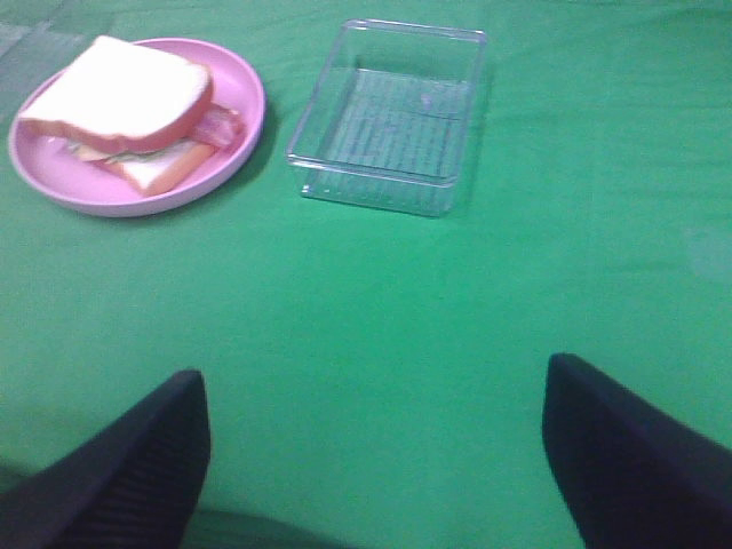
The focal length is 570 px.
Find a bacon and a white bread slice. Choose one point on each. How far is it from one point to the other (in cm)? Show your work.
Bacon: pixel (220, 126), depth ≈ 48.7 cm
White bread slice: pixel (126, 97), depth ≈ 46.6 cm
Difference in the image plane ≈ 7.2 cm
Depth difference = 48.7 - 46.6 = 2.1 cm
Straight-line distance = √(difference in the image plane² + depth difference²) = √(7.2² + 2.1²) = 7.5 cm
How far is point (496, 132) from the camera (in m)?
0.511
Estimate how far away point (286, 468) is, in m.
0.342
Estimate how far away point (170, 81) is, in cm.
47.6
